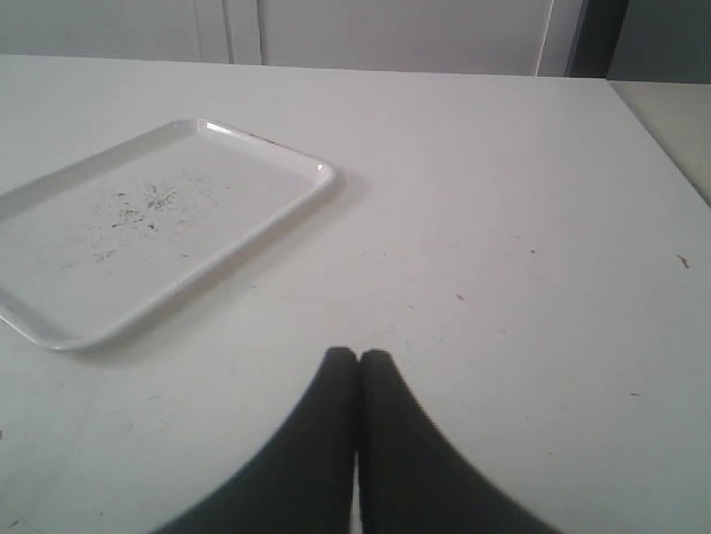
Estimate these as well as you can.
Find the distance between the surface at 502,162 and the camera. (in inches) 20.2
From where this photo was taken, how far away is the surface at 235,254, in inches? 15.5
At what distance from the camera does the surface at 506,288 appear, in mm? 378
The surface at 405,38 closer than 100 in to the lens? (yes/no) Yes
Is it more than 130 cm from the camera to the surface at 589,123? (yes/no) No
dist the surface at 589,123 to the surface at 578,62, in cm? 52.6
